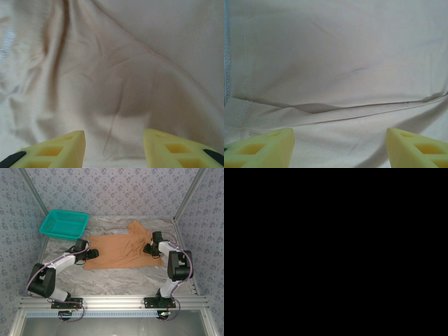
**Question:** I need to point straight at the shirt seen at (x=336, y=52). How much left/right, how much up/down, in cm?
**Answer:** left 0.4; up 3.6

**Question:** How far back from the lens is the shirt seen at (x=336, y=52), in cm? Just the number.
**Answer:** 15.7

